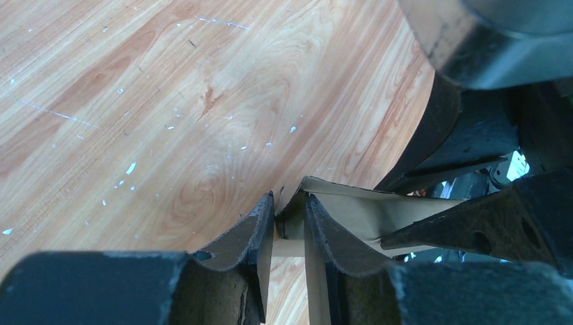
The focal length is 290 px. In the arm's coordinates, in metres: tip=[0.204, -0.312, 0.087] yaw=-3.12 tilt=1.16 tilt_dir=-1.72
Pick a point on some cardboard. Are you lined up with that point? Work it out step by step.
Cardboard: at (373, 212)
Spot straight below the gripper: (249, 211)
Offset right in the picture ≈ 0.051 m
Offset up in the picture ≈ -0.005 m
Picture right, in the arm's axes = (cos(yaw), sin(yaw)) = (cos(-3.12), sin(-3.12)) = (-1.000, -0.022)
Picture up, in the arm's axes = (-sin(yaw), cos(yaw)) = (0.022, -1.000)
Move = offset right × picture right + offset up × picture up = 0.051 × (-1.000, -0.022) + (-0.005) × (0.022, -1.000) = (-0.051, 0.004) m
Target = tip + move = (0.204, -0.312) + (-0.051, 0.004) = (0.153, -0.308) m
Distance to move = √((-0.051)² + 0.004²) = 0.051 m
Lined up (within 0.02 m)? 0.051 ≥ 0.02, so no
